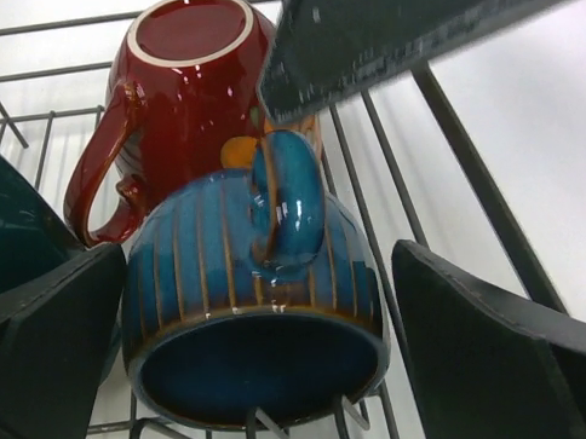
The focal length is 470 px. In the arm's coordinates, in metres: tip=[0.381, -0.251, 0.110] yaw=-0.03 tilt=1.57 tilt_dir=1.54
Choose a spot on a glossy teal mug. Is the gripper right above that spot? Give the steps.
Glossy teal mug: at (253, 310)
Where the gripper would land: (256, 253)
Offset right in the picture ~ 0.000 m
Offset up in the picture ~ -0.028 m
Picture right, in the arm's axes = (cos(yaw), sin(yaw)) = (cos(-0.03), sin(-0.03)) = (1.000, -0.030)
Picture up, in the arm's axes = (-sin(yaw), cos(yaw)) = (0.030, 1.000)
Move = offset right * picture right + offset up * picture up = 0.000 * (1.000, -0.030) + (-0.028) * (0.030, 1.000) = (-0.001, -0.028) m
Goal = tip + move = (0.381, -0.251) + (-0.001, -0.028) = (0.380, -0.279) m
Length of the move = sqrt((-0.001)**2 + (-0.028)**2) = 0.028 m
Lined up (within 0.02 m)? 0.028 >= 0.02, so no
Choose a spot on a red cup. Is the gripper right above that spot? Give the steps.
Red cup: at (191, 53)
Where the gripper would land: (256, 253)
Offset right in the picture ~ -0.027 m
Offset up in the picture ~ 0.090 m
Picture right, in the arm's axes = (cos(yaw), sin(yaw)) = (cos(-0.03), sin(-0.03)) = (1.000, -0.030)
Picture up, in the arm's axes = (-sin(yaw), cos(yaw)) = (0.030, 1.000)
Move = offset right * picture right + offset up * picture up = -0.027 * (1.000, -0.030) + 0.090 * (0.030, 1.000) = (-0.024, 0.091) m
Goal = tip + move = (0.381, -0.251) + (-0.024, 0.091) = (0.357, -0.160) m
Length of the move = sqrt((-0.024)**2 + 0.091**2) = 0.094 m
Lined up (within 0.02 m)? 0.094 >= 0.02, so no
